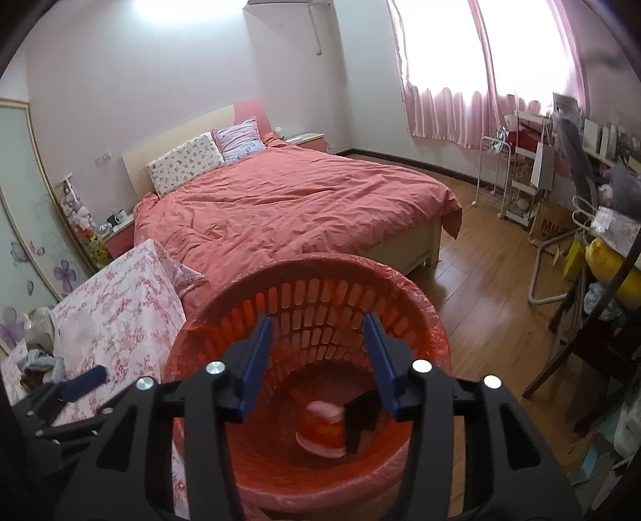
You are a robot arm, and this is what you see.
1. How far off is the spot at (489, 114) from whoever took this picture?
[1] 1.4 metres
[2] 2.0 metres
[3] 2.9 metres
[4] 0.9 metres
[1]
2. How much farther off is the spot at (466, 161) than the spot at (480, 79)?
[1] 0.6 metres
[2] 1.0 metres
[3] 0.2 metres
[4] 0.4 metres
[1]
3. Which is closer: the spot at (477, 253), the spot at (254, 140)?
[1] the spot at (477, 253)
[2] the spot at (254, 140)
[1]
